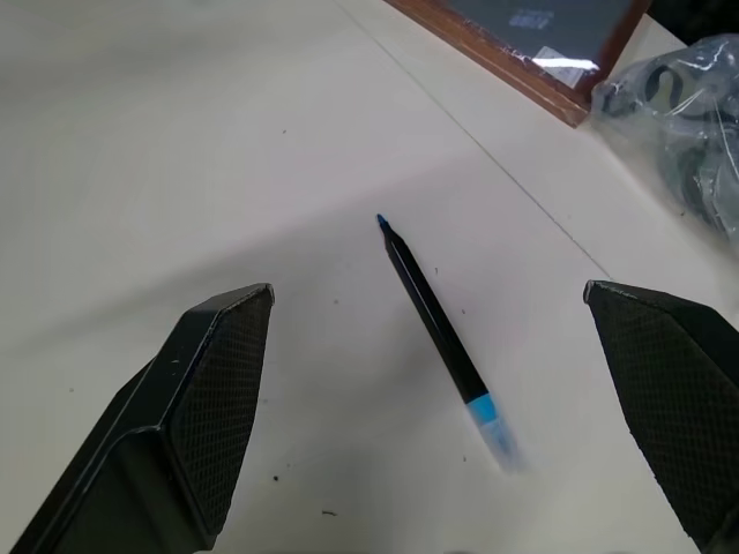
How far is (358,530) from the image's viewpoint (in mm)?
168

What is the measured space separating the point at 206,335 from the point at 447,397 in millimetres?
165

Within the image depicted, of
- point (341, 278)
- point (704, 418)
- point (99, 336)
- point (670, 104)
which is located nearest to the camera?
point (704, 418)

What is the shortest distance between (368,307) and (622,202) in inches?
9.54

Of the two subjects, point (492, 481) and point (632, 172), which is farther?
point (632, 172)

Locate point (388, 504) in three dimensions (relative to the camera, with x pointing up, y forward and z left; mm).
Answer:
(-90, 179, -10)

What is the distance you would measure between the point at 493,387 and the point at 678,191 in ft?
0.698

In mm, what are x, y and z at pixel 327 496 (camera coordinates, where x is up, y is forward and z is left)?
(-82, 170, 14)

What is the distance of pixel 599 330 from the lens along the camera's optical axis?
0.099 meters

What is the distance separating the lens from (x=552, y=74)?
374 mm

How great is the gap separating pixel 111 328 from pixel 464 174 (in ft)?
0.762

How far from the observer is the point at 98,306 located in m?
0.185

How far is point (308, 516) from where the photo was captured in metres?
0.163

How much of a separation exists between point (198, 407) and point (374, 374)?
0.488 ft

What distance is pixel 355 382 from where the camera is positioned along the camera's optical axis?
0.203 metres

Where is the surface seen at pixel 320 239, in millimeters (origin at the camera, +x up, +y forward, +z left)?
(20, 241, 23)

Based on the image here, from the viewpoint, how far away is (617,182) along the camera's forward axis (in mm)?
353

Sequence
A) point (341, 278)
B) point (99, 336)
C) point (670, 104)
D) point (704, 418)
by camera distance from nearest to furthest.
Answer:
point (704, 418)
point (99, 336)
point (341, 278)
point (670, 104)

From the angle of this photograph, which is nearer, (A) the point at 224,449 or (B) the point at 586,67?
(A) the point at 224,449

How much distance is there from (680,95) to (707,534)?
373 mm

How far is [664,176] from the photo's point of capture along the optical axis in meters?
0.319

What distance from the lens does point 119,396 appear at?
6.2cm
